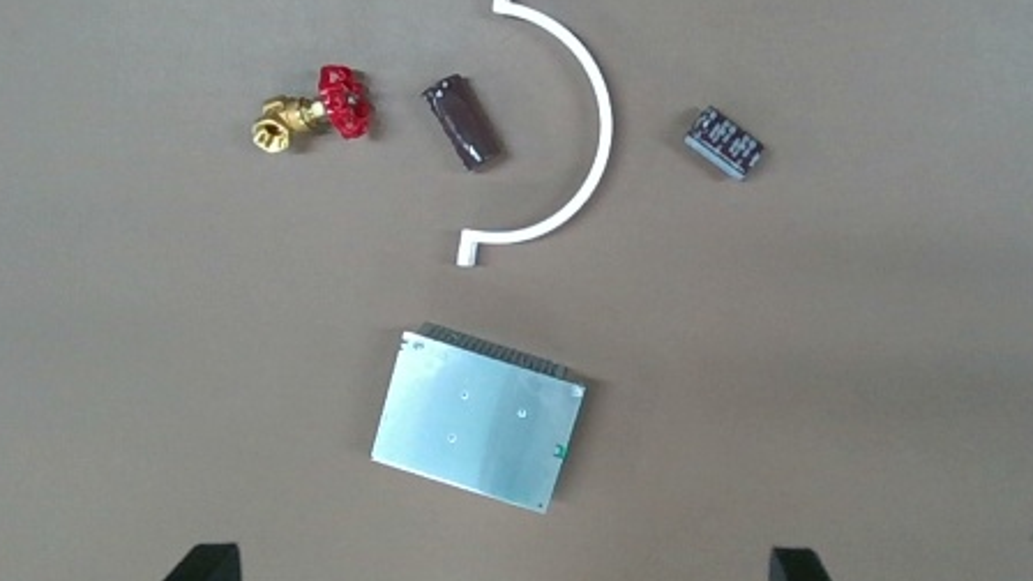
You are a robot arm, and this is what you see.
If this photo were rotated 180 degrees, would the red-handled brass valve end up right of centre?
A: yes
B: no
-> A
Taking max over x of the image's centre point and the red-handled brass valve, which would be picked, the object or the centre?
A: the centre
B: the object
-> A
